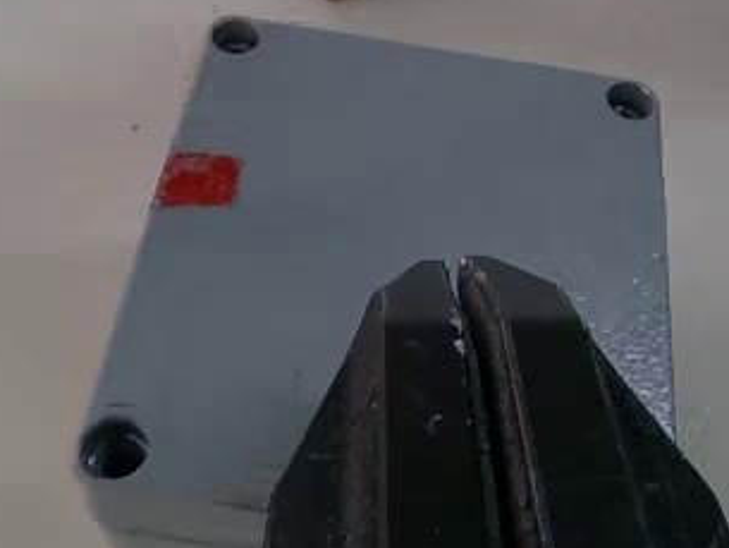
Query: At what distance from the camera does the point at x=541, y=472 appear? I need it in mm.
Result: Its depth is about 64 millimetres.
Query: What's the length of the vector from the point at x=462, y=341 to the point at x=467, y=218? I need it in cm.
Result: Approximately 6 centimetres.
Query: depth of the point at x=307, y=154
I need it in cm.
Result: 14 centimetres.
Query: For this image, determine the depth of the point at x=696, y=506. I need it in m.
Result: It's roughly 0.06 metres from the lens.
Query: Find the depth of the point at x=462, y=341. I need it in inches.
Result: The depth is 3 inches.
